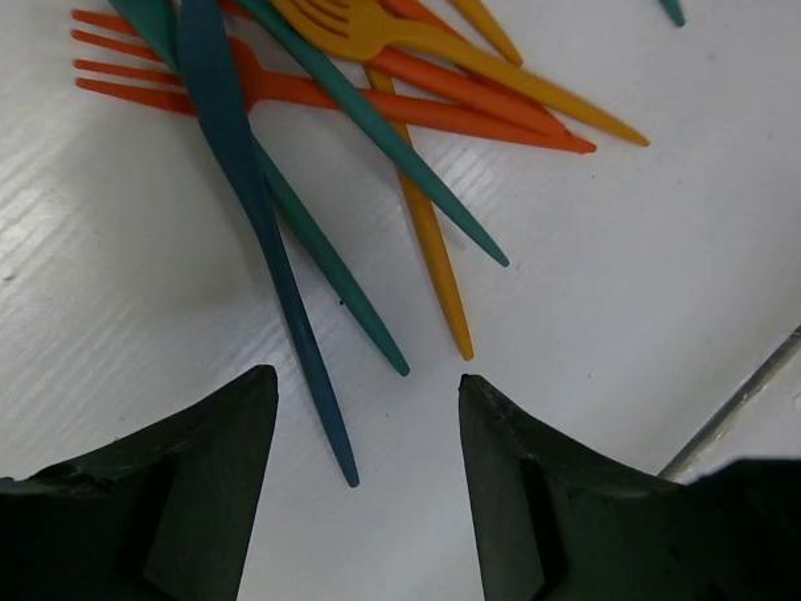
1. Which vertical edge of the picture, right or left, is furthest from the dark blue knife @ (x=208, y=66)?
right
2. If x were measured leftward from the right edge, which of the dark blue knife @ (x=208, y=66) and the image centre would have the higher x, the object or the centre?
the object
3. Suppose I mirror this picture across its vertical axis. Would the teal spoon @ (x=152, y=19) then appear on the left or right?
right
